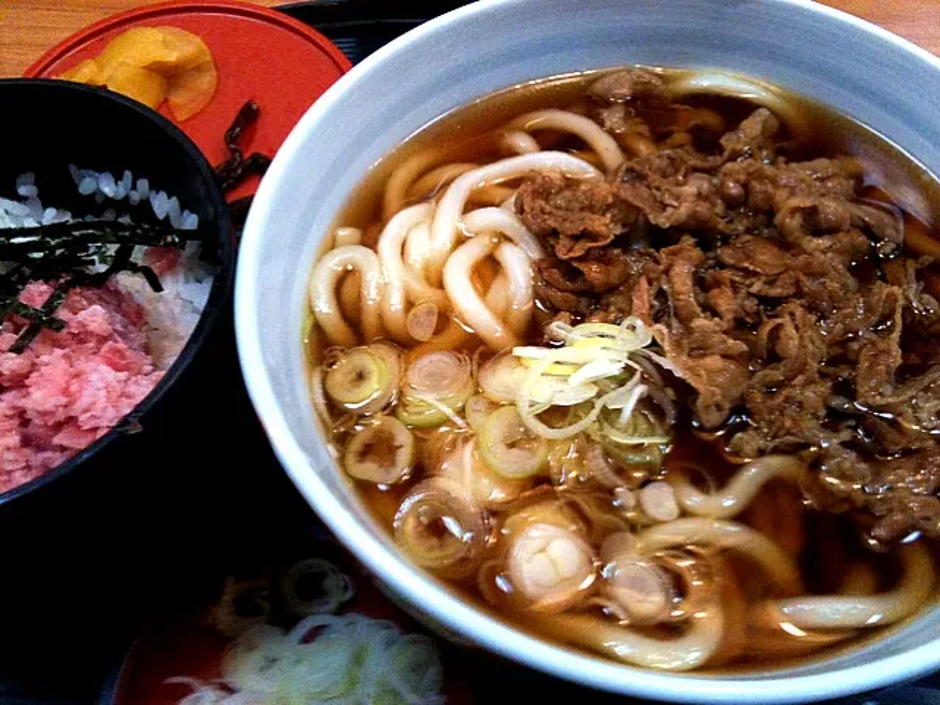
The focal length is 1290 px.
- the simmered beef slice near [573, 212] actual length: 2.9 centimeters
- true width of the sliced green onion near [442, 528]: 2.4 centimeters
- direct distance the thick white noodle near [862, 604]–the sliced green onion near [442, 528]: 9.4 centimeters
